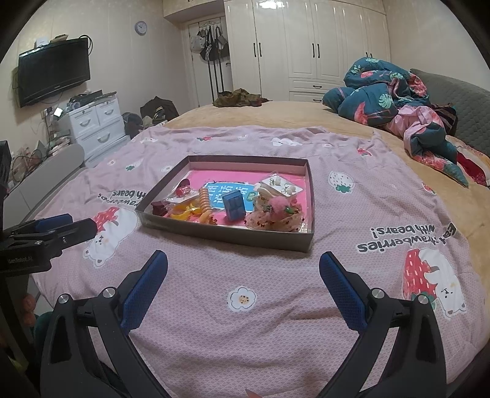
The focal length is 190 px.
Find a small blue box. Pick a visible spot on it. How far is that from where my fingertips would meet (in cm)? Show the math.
Where the fingertips would meet: at (245, 252), depth ≈ 12.9 cm
Small blue box: at (233, 204), depth ≈ 30.5 cm
Forward = object depth - fingertip depth = 30.5 - 12.9 = 17.6 cm
Right of the fingertips ≈ -1.7 cm
Down from the fingertips ≈ -3.1 cm
Total distance = sqrt(forward^2 + right^2 + down^2) = sqrt(17.6^2 + (-1.7)^2 + (-3.1)^2) = 18.0 cm
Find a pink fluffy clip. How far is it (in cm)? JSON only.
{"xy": [277, 206], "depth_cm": 25.7}
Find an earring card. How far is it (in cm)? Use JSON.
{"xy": [282, 185], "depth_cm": 31.4}
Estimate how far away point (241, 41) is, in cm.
191.8
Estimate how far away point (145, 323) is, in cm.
17.1
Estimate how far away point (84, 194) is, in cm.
42.8
